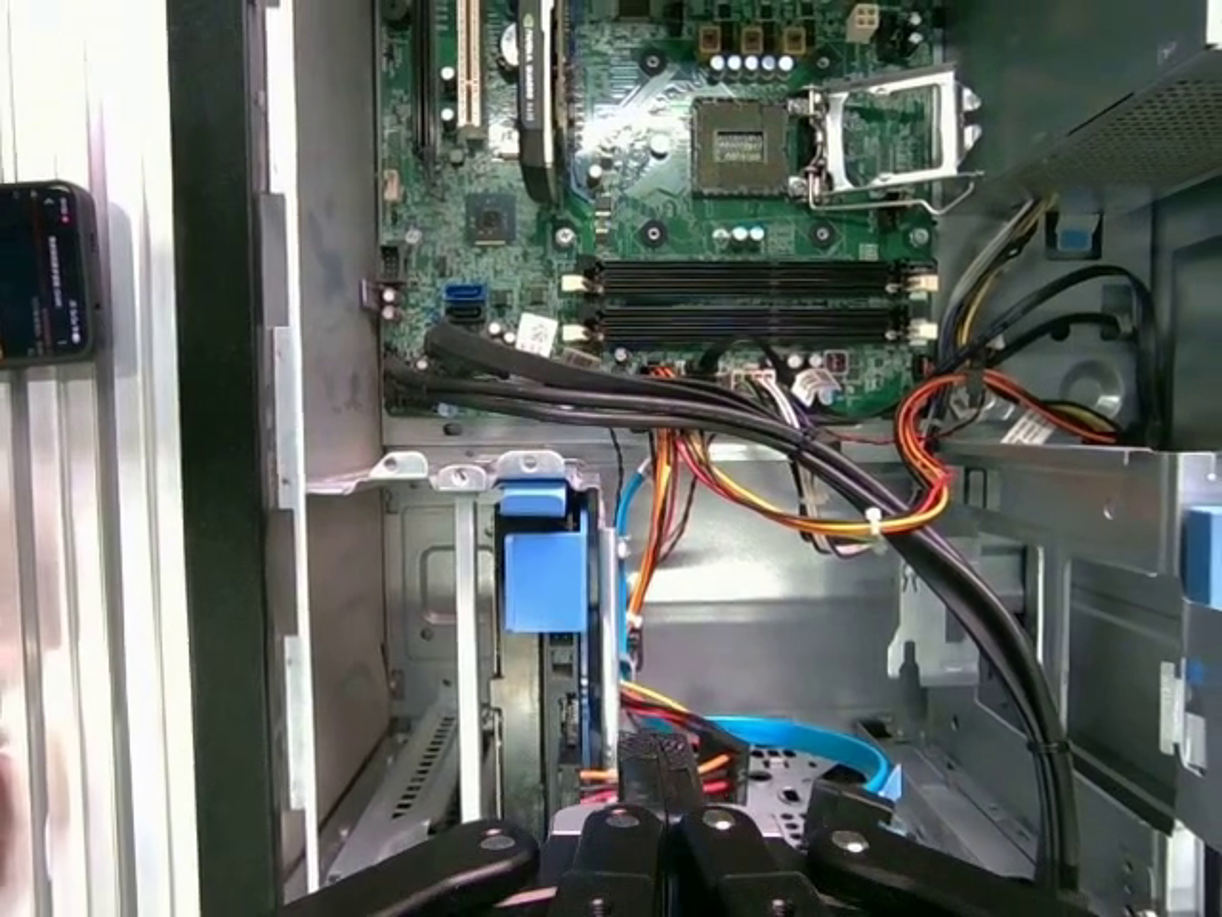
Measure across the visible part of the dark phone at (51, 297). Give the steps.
Physical size ≈ 8.0 cm
Edges: (51, 180), (51, 363)
Apparent size = 363 - 180 = 183 px
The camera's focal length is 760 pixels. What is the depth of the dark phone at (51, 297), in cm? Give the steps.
Distance from the camera = focal length · physical size / apparent size = 760 · 8.0 / 183 = 33.2 cm
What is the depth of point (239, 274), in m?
0.18
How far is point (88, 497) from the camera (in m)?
0.35
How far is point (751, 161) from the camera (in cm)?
33.0
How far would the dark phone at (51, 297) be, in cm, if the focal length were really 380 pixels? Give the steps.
Distance from the camera = focal length · physical size / apparent size = 380 · 8.0 / 183 = 16.6 cm
